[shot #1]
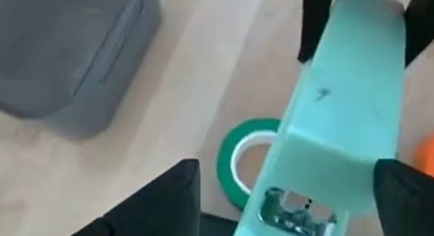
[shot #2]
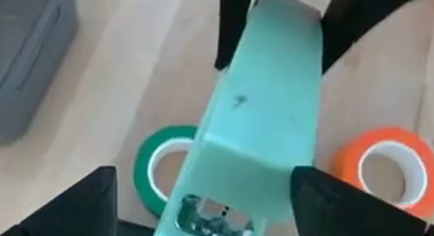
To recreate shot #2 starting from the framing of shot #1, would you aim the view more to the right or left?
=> Right
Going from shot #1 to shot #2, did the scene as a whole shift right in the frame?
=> No
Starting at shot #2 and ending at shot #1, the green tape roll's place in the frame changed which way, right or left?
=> Right
